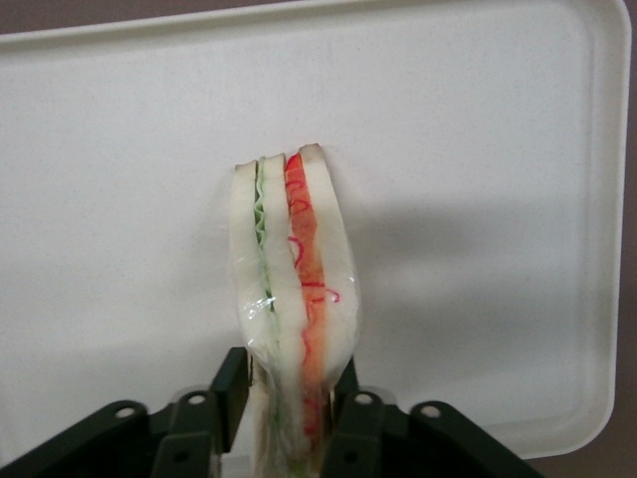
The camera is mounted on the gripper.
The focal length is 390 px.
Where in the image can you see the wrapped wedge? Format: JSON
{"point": [294, 289]}
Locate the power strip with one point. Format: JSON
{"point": null}
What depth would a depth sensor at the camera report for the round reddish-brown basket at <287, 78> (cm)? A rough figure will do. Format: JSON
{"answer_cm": null}
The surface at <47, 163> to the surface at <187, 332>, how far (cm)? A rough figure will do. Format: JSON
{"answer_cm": 12}
